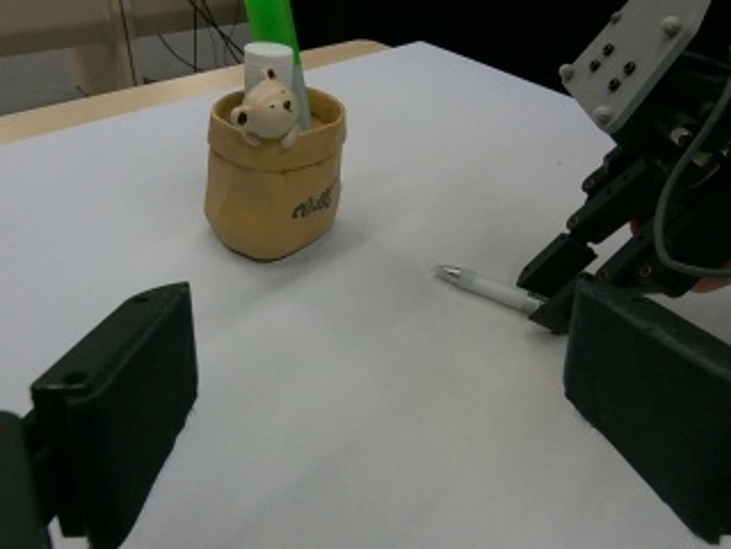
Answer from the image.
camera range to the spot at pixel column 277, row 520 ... 7.3 in
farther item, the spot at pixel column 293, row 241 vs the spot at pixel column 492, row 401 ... the spot at pixel column 293, row 241
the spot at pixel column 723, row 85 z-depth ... 7.4 in
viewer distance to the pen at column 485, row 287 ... 11.4 in
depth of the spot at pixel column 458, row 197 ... 14.8 in
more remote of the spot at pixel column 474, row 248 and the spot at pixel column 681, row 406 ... the spot at pixel column 474, row 248
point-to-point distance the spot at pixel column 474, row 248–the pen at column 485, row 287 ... 1.8 in
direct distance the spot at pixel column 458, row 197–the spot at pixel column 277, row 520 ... 10.4 in
